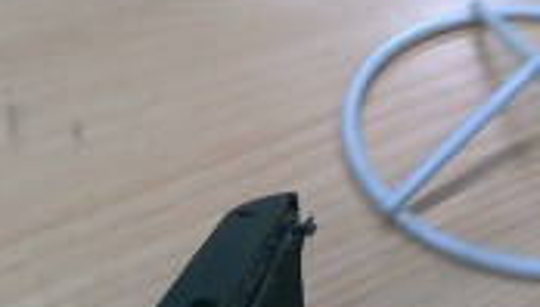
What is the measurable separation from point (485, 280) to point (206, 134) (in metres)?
0.114

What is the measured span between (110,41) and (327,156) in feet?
0.381

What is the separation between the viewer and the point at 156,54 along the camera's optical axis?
29.1cm

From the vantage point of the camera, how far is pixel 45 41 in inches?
12.06

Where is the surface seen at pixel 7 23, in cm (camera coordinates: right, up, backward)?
(-10.9, 5.5, -32.0)

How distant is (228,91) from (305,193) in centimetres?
6.3

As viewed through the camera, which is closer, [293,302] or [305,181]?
[293,302]

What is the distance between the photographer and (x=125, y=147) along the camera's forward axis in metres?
0.254

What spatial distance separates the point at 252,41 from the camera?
288mm

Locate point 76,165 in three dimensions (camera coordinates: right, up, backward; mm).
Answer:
(-65, -5, -251)

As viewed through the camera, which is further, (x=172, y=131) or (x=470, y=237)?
(x=172, y=131)

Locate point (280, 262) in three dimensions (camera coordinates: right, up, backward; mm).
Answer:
(2, -14, -88)

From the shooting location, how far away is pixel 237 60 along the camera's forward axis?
0.281 metres

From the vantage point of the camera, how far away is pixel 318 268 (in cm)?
20.4

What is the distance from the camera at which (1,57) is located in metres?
0.303

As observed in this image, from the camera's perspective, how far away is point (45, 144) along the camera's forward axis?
0.261m

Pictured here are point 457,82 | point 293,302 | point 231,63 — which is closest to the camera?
point 293,302

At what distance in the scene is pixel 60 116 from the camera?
0.888 ft

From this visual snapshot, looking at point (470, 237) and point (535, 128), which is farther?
point (535, 128)

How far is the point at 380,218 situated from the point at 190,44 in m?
0.122

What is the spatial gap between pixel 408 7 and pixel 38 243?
172mm

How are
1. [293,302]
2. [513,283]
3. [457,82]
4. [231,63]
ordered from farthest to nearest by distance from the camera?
1. [231,63]
2. [457,82]
3. [513,283]
4. [293,302]

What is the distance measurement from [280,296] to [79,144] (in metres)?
0.186
